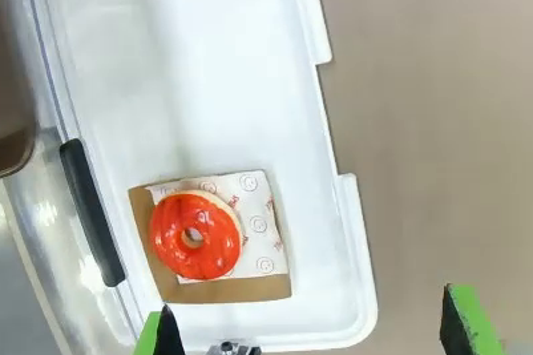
**As the camera sees it, how much left or right, up or down, and forward or back does the red donut @ <194, 229> need to travel to get to the brown cardboard box @ <271, 287>? (in centimeters) Roughly is fine.**
right 7, down 6, forward 2

**Is a finger opening of 7 centimeters too small for the red donut?**
yep

